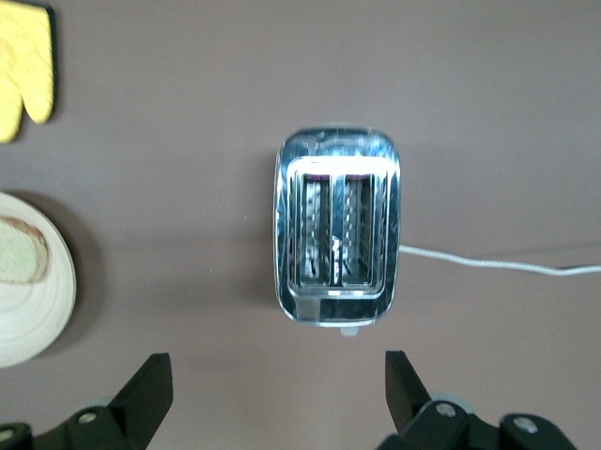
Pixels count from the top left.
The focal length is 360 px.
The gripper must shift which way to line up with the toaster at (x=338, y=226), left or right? Right.
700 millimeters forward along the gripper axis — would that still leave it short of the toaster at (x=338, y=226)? Nope.
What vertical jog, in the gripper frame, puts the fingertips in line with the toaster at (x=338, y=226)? Up 27 millimeters.
